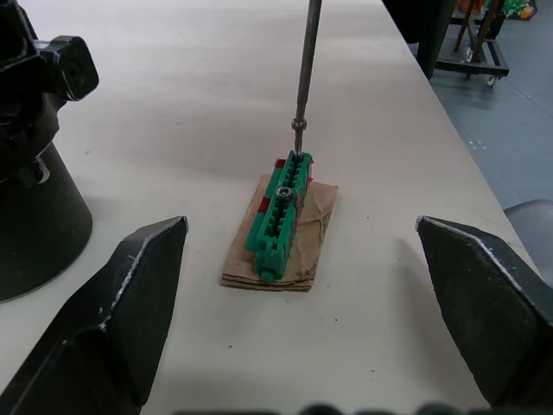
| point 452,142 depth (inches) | 6.1 |
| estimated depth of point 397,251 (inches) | 4.3 |
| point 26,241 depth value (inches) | 3.7 |
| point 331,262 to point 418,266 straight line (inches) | 1.0 |
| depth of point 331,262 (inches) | 4.2 |
